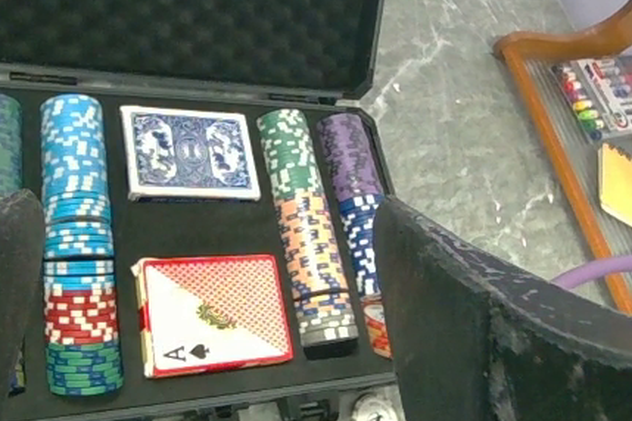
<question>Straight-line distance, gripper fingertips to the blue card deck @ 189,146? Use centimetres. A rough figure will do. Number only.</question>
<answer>28</answer>
